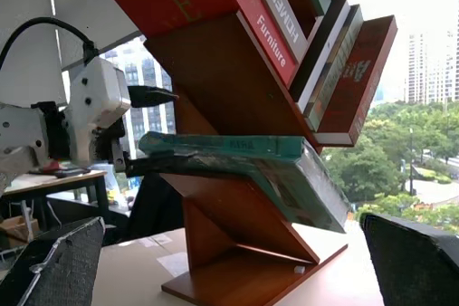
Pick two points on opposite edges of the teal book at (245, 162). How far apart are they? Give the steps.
Real span ≈ 24.5 cm
Opposite edges: (148, 132), (344, 194)
Apparent span = sqrt((344 - 148)^2 + (194 - 132)^2) = 206 px
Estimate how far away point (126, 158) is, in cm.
37.3
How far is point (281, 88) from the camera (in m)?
0.386
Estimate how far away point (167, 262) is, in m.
0.600
